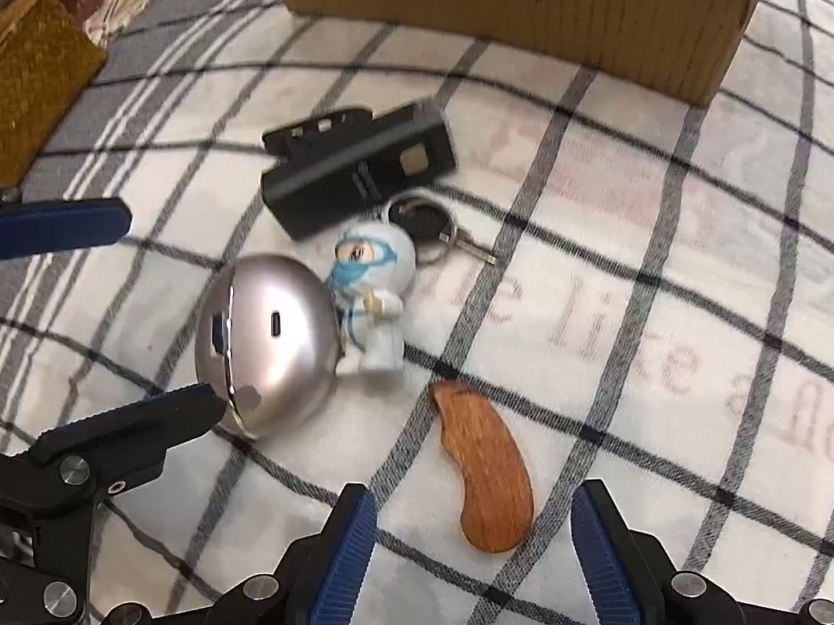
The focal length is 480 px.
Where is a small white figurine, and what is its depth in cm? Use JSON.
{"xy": [375, 256], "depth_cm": 14.1}
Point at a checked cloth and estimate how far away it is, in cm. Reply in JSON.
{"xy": [796, 313], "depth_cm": 15.1}
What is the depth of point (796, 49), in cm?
18.0
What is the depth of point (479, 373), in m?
0.157
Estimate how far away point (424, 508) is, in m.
0.149
